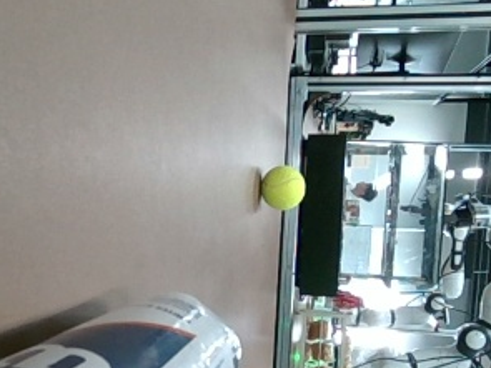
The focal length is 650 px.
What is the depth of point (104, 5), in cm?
31.1
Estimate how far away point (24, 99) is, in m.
0.24
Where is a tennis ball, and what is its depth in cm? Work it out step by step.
Position in the image: (282, 184)
Edge pixels: (283, 167), (283, 208)
Size in the image = 208 - 167 = 41 px
Actual size ≈ 6.2 cm
Depth = focal length × actual size / size in the image = 650 × 6.2 / 41 = 98.3 cm
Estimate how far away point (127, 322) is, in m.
0.24
